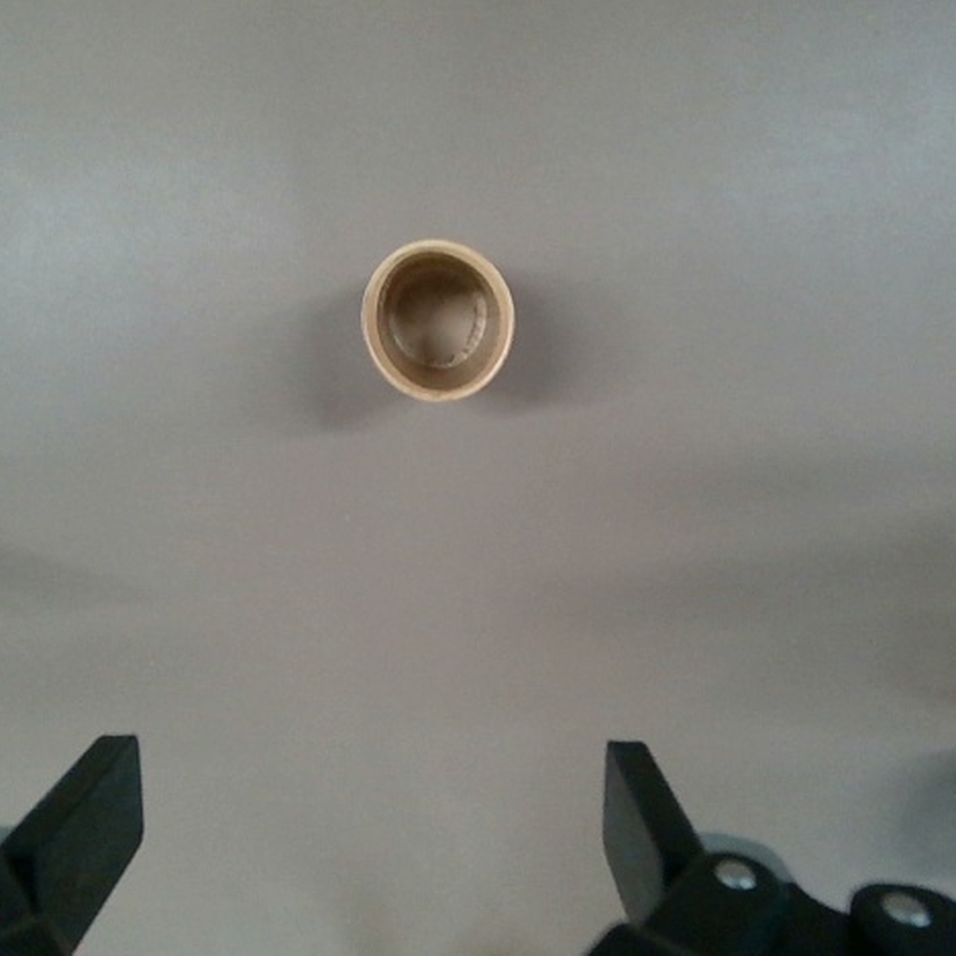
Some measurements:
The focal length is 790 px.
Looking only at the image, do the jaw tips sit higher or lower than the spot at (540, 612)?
lower

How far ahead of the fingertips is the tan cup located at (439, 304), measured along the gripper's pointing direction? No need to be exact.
around 37 cm

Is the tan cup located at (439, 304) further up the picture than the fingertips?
yes

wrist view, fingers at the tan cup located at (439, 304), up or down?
up

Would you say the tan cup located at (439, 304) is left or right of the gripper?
right

